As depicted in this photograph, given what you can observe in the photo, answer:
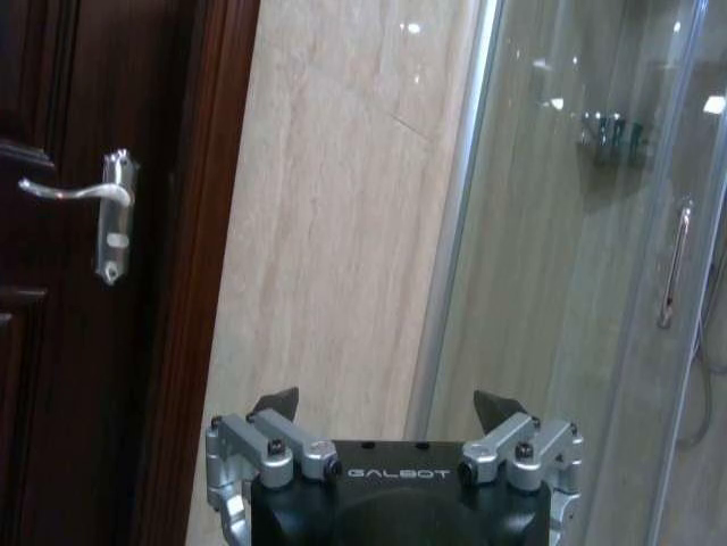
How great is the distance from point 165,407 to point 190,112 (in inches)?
12.60

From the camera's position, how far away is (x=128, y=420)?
0.55 m

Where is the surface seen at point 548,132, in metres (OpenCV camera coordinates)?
(0.364, -0.217, 0.743)

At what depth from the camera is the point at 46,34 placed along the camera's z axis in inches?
19.89

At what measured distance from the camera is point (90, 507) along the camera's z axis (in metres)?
0.56

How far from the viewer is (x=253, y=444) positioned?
5.37 inches

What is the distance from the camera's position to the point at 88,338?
1.755 ft

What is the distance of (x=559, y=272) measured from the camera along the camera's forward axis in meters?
0.70

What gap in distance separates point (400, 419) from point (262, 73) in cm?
60.9

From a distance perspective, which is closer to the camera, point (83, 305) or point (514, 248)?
point (83, 305)

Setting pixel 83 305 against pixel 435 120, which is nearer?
pixel 83 305

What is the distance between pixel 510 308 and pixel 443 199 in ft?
0.78

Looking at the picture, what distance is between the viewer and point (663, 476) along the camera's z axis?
1.902ft

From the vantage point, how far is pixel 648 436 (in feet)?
1.92

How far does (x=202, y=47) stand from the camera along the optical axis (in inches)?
20.28

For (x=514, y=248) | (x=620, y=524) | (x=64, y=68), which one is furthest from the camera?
(x=514, y=248)

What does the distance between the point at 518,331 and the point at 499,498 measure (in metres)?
0.68

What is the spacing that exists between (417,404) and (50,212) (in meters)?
0.71

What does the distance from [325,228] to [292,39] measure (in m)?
0.24

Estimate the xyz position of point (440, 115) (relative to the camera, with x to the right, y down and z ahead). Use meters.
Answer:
(0.158, -0.264, 0.812)

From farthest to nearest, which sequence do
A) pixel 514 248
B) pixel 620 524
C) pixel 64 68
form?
pixel 514 248, pixel 620 524, pixel 64 68

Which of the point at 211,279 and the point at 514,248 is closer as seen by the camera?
the point at 211,279

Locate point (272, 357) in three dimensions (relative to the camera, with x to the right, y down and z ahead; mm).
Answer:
(-166, 106, 636)
